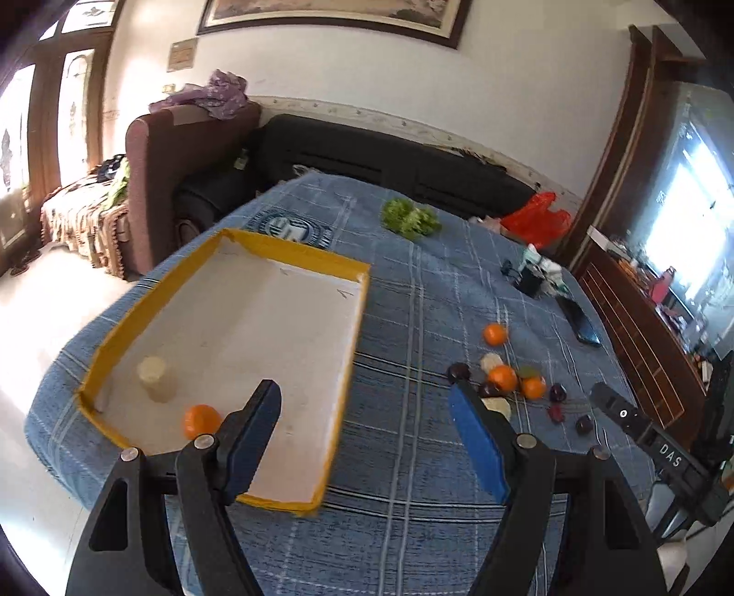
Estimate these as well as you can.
[request] Work out how much farther the point at [433, 122] lies from the camera than the point at [339, 349] does. Give it in cm.
[reply] 112.0
[request] Work out how much farther the point at [459, 149] lies from the camera than the point at [309, 358] does. Give it in cm.
[reply] 119.2
[request] Work out how much farther the point at [517, 171] lies from the camera than the point at [543, 434] does. Give it in cm.
[reply] 120.3
